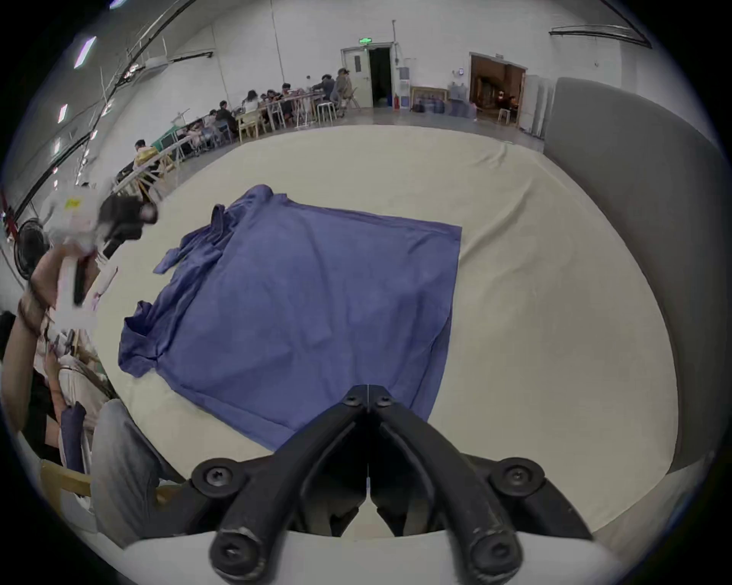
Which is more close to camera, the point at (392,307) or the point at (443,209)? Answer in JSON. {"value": "point at (392,307)"}
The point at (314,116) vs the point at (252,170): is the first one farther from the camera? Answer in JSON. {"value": true}
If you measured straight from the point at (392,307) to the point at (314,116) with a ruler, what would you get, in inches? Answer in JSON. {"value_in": 227.4}
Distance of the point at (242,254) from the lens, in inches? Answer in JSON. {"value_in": 14.0}
